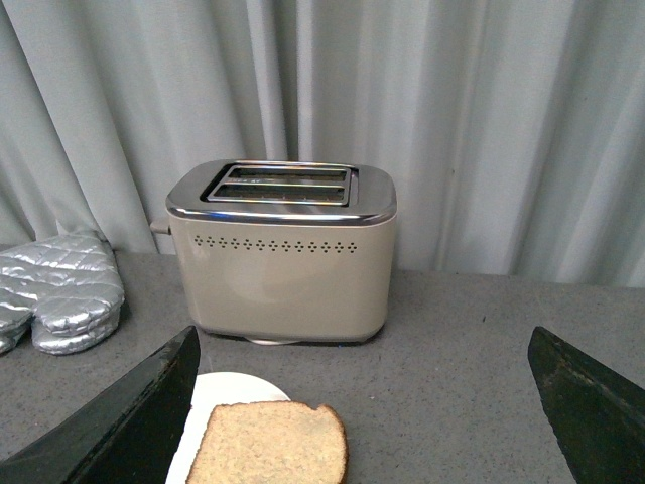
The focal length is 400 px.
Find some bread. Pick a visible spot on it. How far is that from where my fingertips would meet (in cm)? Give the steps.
Where the fingertips would meet: pixel (354, 337), depth ≈ 10.0 cm
Bread: pixel (283, 443), depth ≈ 34.7 cm
Forward = object depth − fingertip depth = 34.7 − 10.0 = 24.7 cm
Right of the fingertips ≈ -4.2 cm
Down from the fingertips ≈ 14.8 cm
Straight-line distance = √(forward² + right² + down²) = √(24.7² + (-4.2)² + 14.8²) = 29.1 cm
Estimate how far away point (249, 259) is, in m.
0.418
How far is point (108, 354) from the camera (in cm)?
47.7
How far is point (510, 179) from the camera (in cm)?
55.3
